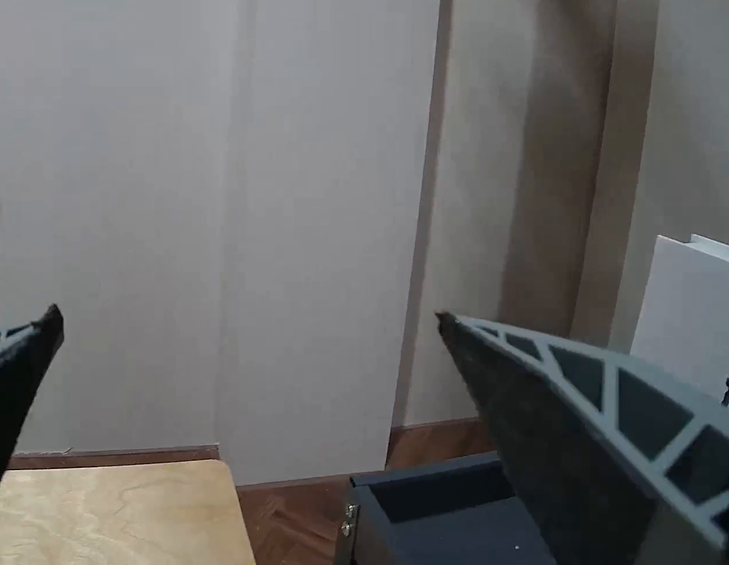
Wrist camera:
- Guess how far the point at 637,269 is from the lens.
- Roughly 1.99 m from the viewpoint.
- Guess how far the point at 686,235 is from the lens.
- Roughly 2.04 m from the viewpoint.
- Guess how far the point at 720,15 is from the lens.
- Roughly 1.81 m from the viewpoint.
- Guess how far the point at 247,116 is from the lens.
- Roughly 1.34 m from the viewpoint.
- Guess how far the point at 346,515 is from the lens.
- Roughly 0.47 m from the viewpoint.
